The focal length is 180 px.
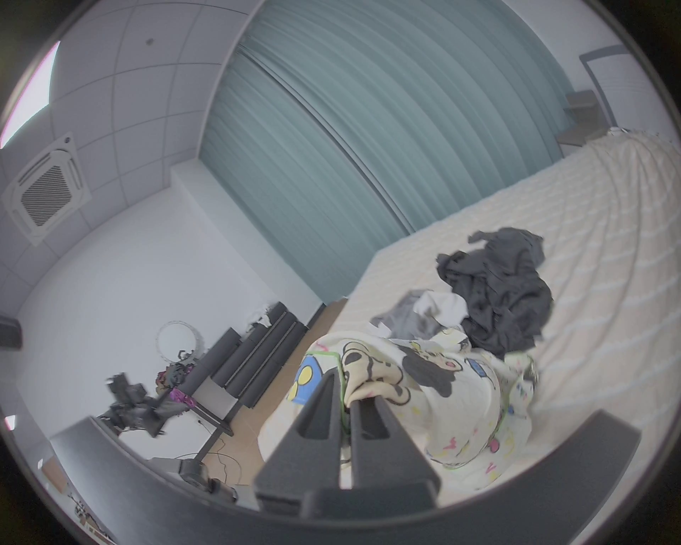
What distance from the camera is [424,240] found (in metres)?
1.015

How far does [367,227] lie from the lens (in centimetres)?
162.1

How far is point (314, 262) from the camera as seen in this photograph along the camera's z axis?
7.271 feet

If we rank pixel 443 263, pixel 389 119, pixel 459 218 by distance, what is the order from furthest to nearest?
1. pixel 389 119
2. pixel 459 218
3. pixel 443 263

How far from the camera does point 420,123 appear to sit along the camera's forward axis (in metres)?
0.948

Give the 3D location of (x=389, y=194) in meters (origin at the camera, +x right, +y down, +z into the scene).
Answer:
(0.393, -0.617, 1.355)

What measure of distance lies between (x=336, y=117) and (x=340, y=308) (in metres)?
2.003

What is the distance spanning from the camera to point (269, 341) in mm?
1940

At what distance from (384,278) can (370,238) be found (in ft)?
2.474

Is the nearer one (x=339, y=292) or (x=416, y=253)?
(x=416, y=253)

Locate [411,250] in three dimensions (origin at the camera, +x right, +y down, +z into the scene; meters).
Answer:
(0.419, -0.131, 1.037)

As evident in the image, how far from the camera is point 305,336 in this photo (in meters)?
2.231

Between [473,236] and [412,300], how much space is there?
42.3 centimetres

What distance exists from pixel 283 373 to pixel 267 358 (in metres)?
0.246

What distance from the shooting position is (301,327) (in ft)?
7.472

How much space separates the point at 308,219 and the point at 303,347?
145.6 centimetres

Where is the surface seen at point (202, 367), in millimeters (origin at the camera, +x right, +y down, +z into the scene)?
(-1324, 915, 1384)

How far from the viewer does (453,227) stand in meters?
0.875

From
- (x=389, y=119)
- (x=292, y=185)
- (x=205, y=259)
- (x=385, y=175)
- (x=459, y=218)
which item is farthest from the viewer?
(x=205, y=259)

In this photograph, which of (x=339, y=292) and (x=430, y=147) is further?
(x=339, y=292)

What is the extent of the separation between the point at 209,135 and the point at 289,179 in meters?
1.426

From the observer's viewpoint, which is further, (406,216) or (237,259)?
(237,259)

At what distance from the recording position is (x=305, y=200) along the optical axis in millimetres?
1724
